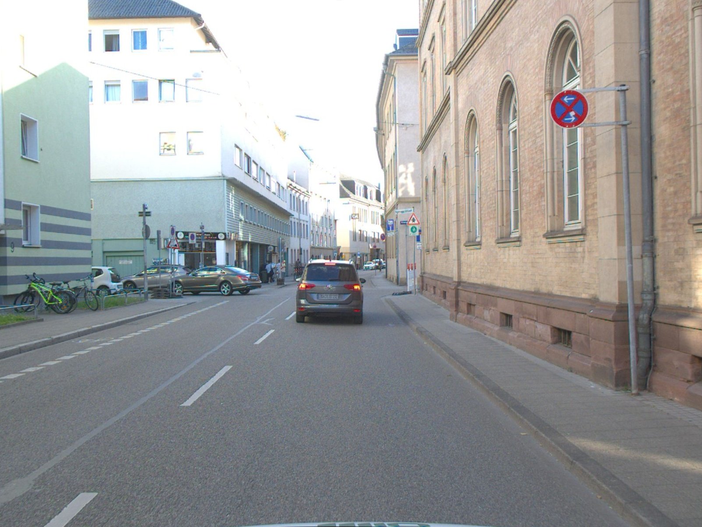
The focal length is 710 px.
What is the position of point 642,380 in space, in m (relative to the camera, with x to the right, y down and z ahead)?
(3.22, 1.23, 7.90)

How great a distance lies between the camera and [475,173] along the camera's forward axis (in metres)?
16.4

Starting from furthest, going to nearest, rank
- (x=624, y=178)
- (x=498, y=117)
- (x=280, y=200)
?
(x=280, y=200) > (x=498, y=117) > (x=624, y=178)

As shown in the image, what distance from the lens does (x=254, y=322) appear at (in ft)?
60.3

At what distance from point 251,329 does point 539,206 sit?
25.4 ft

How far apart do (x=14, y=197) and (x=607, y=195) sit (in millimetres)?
19024

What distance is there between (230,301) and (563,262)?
19680mm

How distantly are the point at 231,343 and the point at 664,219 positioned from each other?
8210mm

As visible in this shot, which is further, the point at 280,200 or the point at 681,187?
the point at 280,200

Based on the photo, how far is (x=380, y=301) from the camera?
2809cm

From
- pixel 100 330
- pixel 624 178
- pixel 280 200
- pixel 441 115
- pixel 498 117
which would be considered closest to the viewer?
pixel 624 178

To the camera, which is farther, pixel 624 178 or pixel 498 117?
pixel 498 117

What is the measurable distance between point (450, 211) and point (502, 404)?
45.5ft

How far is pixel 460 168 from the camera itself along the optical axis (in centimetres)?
1717

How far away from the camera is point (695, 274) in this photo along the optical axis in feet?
24.1

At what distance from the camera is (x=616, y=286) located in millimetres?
8288

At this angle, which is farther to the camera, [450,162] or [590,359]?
[450,162]

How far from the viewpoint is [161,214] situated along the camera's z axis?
4217 centimetres

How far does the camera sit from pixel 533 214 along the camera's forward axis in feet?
38.1

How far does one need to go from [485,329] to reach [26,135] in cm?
1741

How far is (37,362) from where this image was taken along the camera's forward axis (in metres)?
11.7

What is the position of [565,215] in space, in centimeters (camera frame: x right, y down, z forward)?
(321, -68, 1066)

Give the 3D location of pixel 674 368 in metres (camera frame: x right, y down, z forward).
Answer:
(3.45, 1.06, 7.64)
